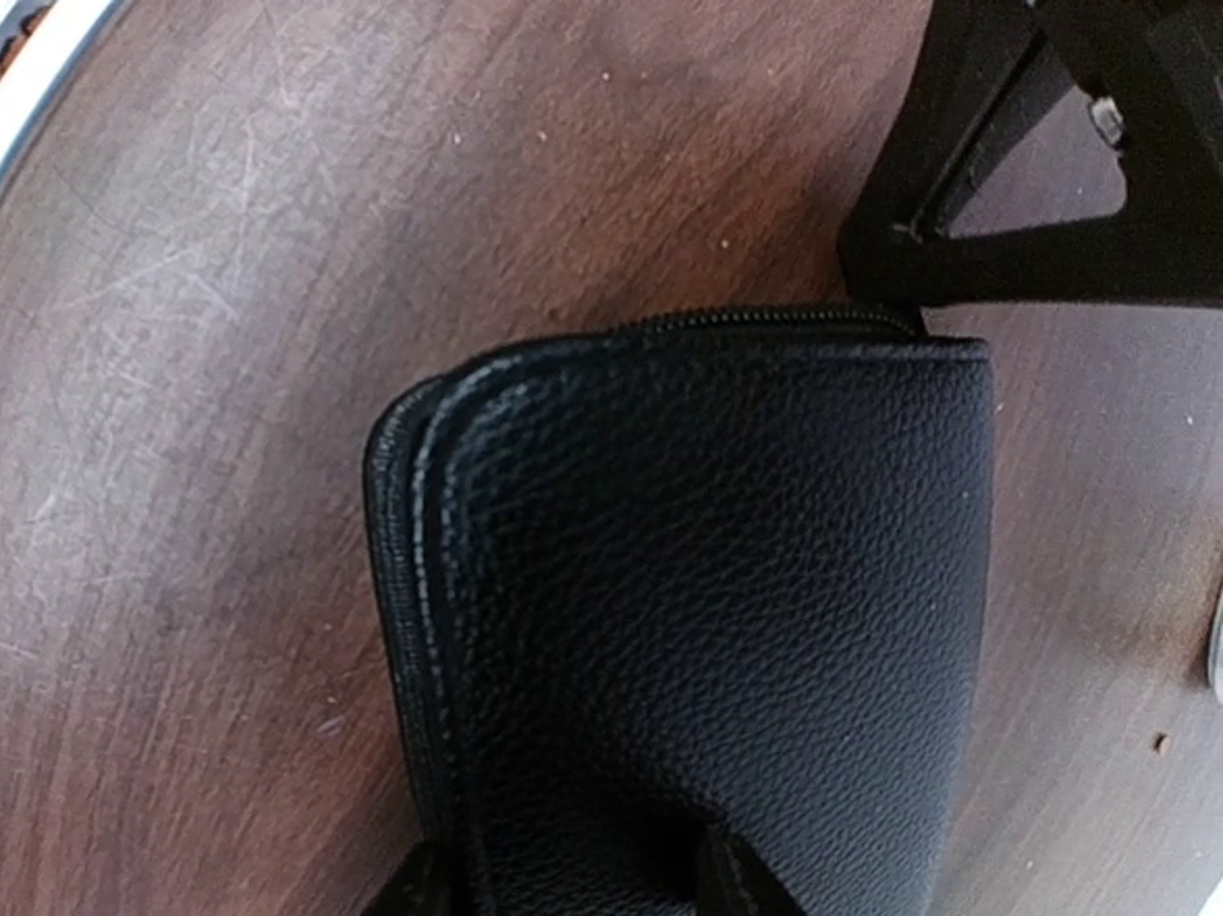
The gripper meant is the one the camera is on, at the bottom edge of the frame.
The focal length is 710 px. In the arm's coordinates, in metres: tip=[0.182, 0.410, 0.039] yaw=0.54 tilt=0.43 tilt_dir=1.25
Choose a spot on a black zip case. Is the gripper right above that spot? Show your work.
Black zip case: at (725, 603)
Where the gripper would land: (580, 871)
Offset right in the picture ≈ 0.018 m
Offset up in the picture ≈ 0.042 m
Picture right, in the arm's axes = (cos(yaw), sin(yaw)) = (cos(0.54), sin(0.54)) = (0.858, 0.514)
Picture up, in the arm's axes = (-sin(yaw), cos(yaw)) = (-0.514, 0.858)
Move = offset right * picture right + offset up * picture up = 0.018 * (0.858, 0.514) + 0.042 * (-0.514, 0.858) = (-0.006, 0.045) m
Goal = tip + move = (0.182, 0.410) + (-0.006, 0.045) = (0.176, 0.455) m
Distance to move = sqrt((-0.006)^2 + 0.045^2) = 0.045 m
Lined up (within 0.02 m)? 0.045 >= 0.02, so no
